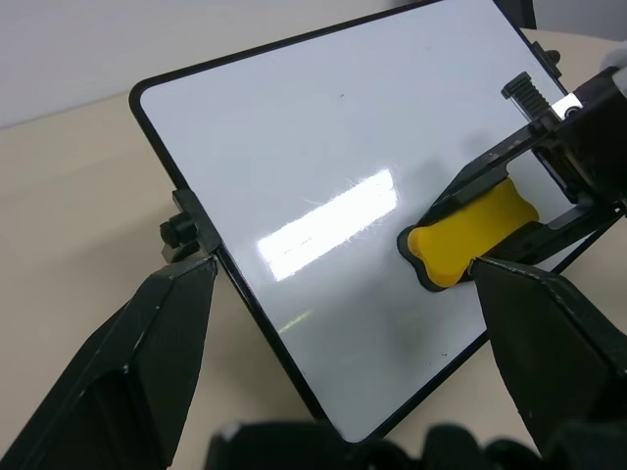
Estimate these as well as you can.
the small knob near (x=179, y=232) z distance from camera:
16.8 cm
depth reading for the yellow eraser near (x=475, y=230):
18.2 cm
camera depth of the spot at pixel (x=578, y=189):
16.7 cm
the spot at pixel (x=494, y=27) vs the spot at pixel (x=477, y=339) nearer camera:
the spot at pixel (x=477, y=339)
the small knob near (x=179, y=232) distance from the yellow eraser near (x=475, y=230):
13.5 cm
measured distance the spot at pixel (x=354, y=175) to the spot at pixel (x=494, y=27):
18.3 cm
